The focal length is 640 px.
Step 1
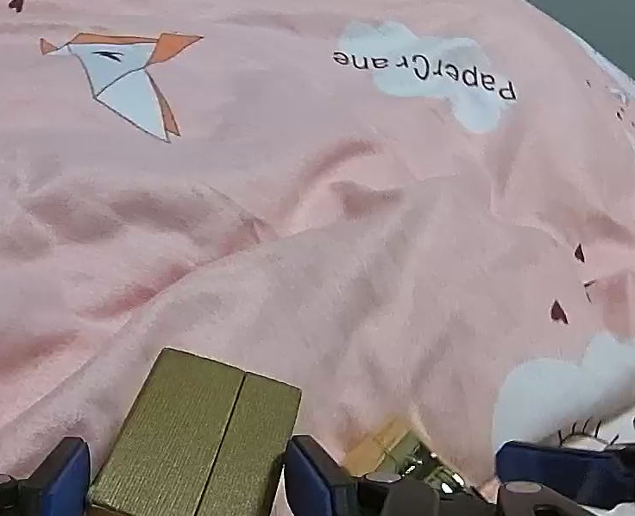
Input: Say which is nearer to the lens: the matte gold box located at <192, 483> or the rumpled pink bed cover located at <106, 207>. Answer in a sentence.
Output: The matte gold box is the nearer one.
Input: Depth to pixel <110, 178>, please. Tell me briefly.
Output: 25.7cm from the camera.
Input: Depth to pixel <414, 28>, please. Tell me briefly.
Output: About 55.7cm.
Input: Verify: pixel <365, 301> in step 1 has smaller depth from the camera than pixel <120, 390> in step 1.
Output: no
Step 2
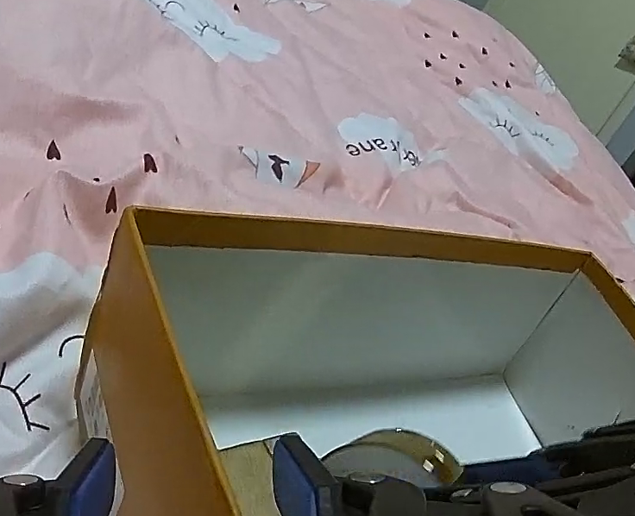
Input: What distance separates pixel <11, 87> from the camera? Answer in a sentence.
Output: It's roughly 40.4cm from the lens.
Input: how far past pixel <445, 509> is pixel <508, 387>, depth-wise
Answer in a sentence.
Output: Pixel <508, 387> sits 33.2cm further back.
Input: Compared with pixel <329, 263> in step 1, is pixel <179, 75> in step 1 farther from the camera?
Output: yes
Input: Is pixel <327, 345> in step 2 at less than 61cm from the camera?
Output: yes
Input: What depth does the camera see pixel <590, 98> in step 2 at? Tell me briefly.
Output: Roughly 217.2cm from the viewpoint.
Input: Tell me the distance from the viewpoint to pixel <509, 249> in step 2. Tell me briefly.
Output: 34.0cm or so.
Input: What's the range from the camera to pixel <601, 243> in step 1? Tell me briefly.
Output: 48.8cm, roughly.
